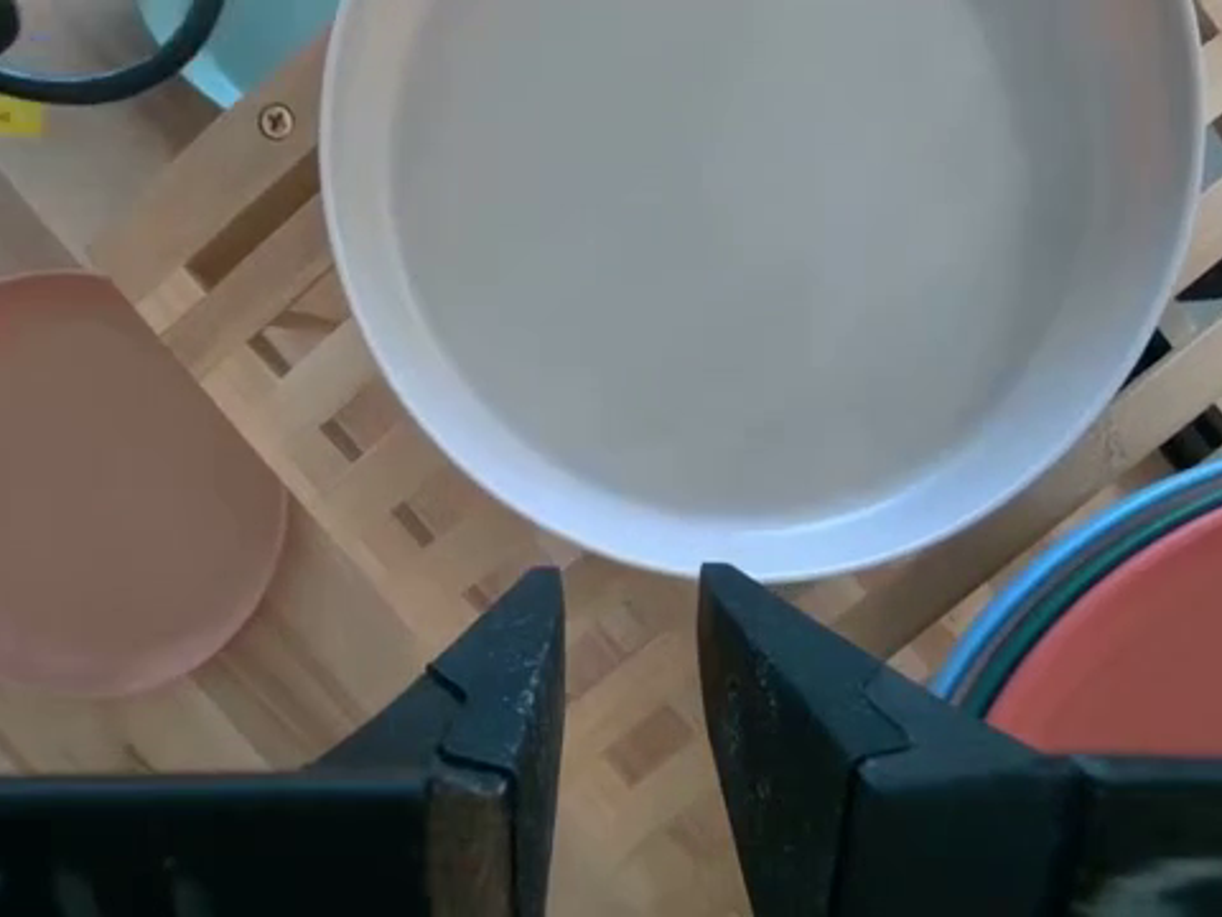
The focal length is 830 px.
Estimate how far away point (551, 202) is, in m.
0.197
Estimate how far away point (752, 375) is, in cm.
20.0
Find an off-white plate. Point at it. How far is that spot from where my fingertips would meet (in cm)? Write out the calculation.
Where the fingertips would meet: at (634, 601), depth ≈ 10.9 cm
Off-white plate: at (757, 240), depth ≈ 19.7 cm
Ahead = object depth - fingertip depth = 19.7 - 10.9 = 8.8 cm
Right of the fingertips ≈ 3.8 cm
Down from the fingertips ≈ -7.1 cm
Distance = √(ahead² + right² + down²) = √(8.8² + 3.8² + (-7.1)²) = 11.9 cm
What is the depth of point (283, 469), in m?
0.205
